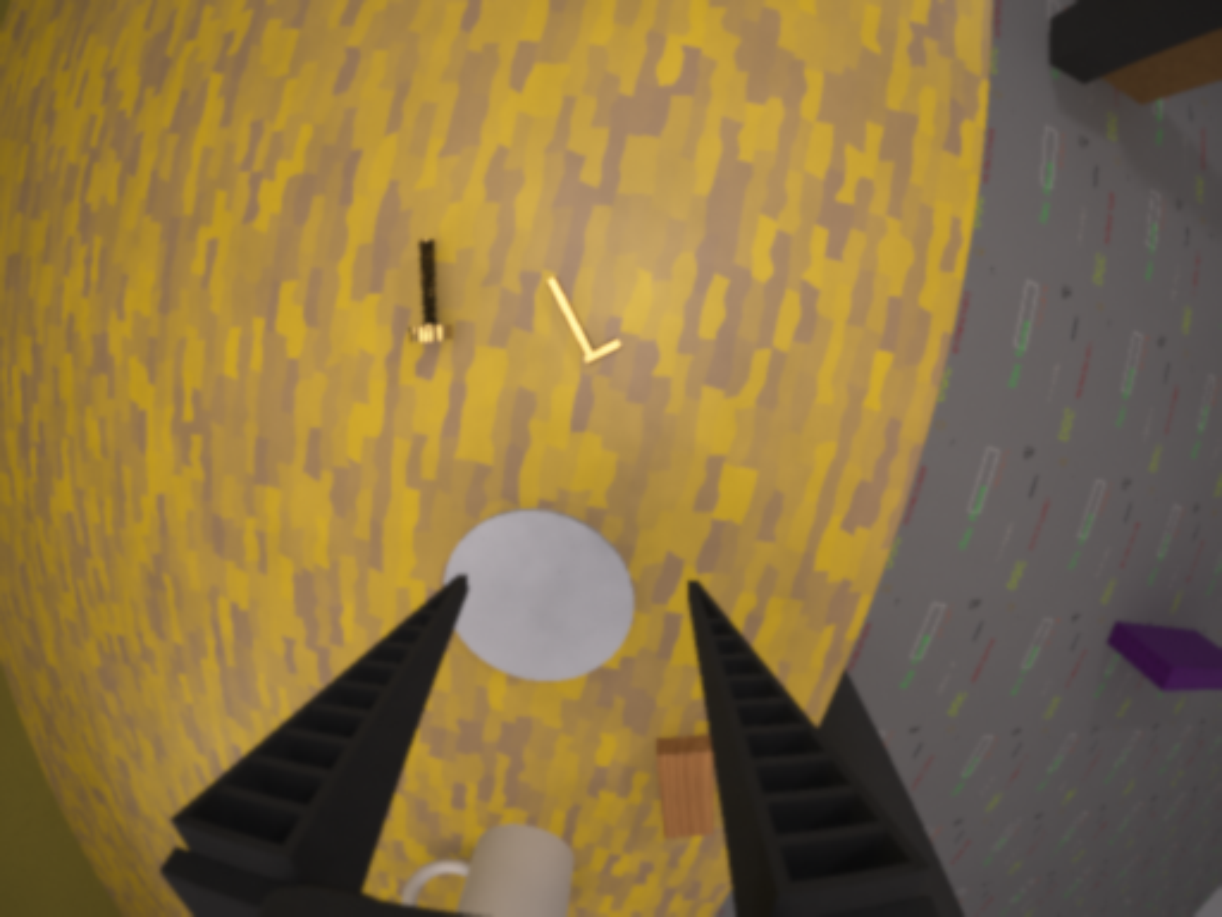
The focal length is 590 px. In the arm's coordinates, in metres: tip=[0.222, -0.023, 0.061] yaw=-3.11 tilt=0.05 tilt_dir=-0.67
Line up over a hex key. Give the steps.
Hex key: at (578, 328)
Where the gripper would land: (603, 473)
Offset right in the picture: about -0.011 m
Offset up in the picture: about 0.064 m
Picture right, in the arm's axes = (cos(yaw), sin(yaw)) = (cos(-3.11), sin(-3.11)) = (-1.000, -0.032)
Picture up, in the arm's axes = (-sin(yaw), cos(yaw)) = (0.032, -1.000)
Move = offset right * picture right + offset up * picture up = -0.011 * (-1.000, -0.032) + 0.064 * (0.032, -1.000) = (0.013, -0.064) m
Goal = tip + move = (0.222, -0.023) + (0.013, -0.064) = (0.235, -0.087) m
Length of the move = sqrt(0.013^2 + (-0.064)^2) = 0.065 m
Already lined up (within 0.02 m)? 0.065 >= 0.02, so no
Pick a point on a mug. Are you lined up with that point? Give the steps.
Mug: at (507, 875)
Where the gripper would land: (603, 473)
Offset right in the picture: about -0.052 m
Offset up in the picture: about -0.233 m
Picture right, in the arm's axes = (cos(yaw), sin(yaw)) = (cos(-3.11), sin(-3.11)) = (-1.000, -0.032)
Picture up, in the arm's axes = (-sin(yaw), cos(yaw)) = (0.032, -1.000)
Move = offset right * picture right + offset up * picture up = -0.052 * (-1.000, -0.032) + (-0.233) * (0.032, -1.000) = (0.045, 0.235) m
Goal = tip + move = (0.222, -0.023) + (0.045, 0.235) = (0.267, 0.212) m
Length of the move = sqrt(0.045^2 + 0.235^2) = 0.239 m
Lined up (within 0.02 m)? 0.239 >= 0.02, so no
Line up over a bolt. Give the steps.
Bolt: at (428, 297)
Where the gripper would land: (603, 473)
Offset right in the picture: about -0.076 m
Offset up in the picture: about 0.079 m
Picture right, in the arm's axes = (cos(yaw), sin(yaw)) = (cos(-3.11), sin(-3.11)) = (-1.000, -0.032)
Picture up, in the arm's axes = (-sin(yaw), cos(yaw)) = (0.032, -1.000)
Move = offset right * picture right + offset up * picture up = -0.076 * (-1.000, -0.032) + 0.079 * (0.032, -1.000) = (0.079, -0.077) m
Goal = tip + move = (0.222, -0.023) + (0.079, -0.077) = (0.301, -0.100) m
Length of the move = sqrt(0.079^2 + (-0.077)^2) = 0.110 m
Already lined up (within 0.02 m)? 0.110 >= 0.02, so no
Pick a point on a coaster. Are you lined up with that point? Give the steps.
Coaster: at (542, 593)
Where the gripper would land: (603, 473)
Offset right in the picture: about -0.028 m
Offset up in the picture: about -0.059 m
Picture right, in the arm's axes = (cos(yaw), sin(yaw)) = (cos(-3.11), sin(-3.11)) = (-1.000, -0.032)
Picture up, in the arm's axes = (-sin(yaw), cos(yaw)) = (0.032, -1.000)
Move = offset right * picture right + offset up * picture up = -0.028 * (-1.000, -0.032) + (-0.059) * (0.032, -1.000) = (0.026, 0.060) m
Goal = tip + move = (0.222, -0.023) + (0.026, 0.060) = (0.248, 0.037) m
Length of the move = sqrt(0.026^2 + 0.060^2) = 0.065 m
Lined up (within 0.02 m)? 0.065 >= 0.02, so no
